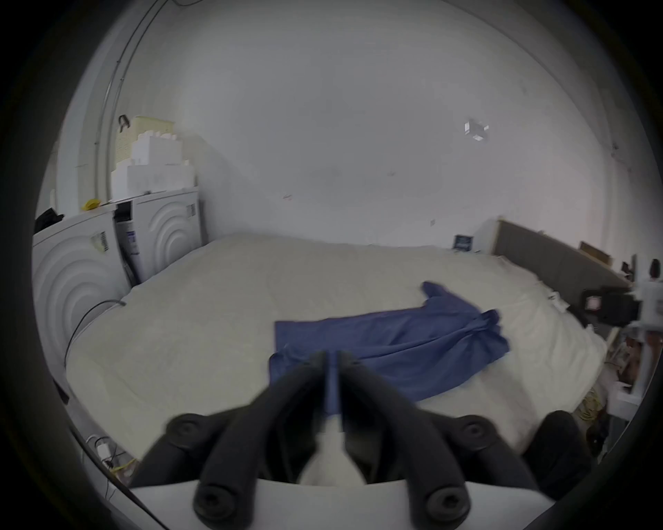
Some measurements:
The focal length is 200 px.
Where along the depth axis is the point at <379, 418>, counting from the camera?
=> 5.2 cm.
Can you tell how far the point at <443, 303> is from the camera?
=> 56.0 cm.
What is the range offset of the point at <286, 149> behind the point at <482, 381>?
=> 76.3 cm.
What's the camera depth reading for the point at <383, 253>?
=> 103.1 cm.
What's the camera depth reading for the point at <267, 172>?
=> 111.4 cm.
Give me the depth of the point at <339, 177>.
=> 113.7 cm.
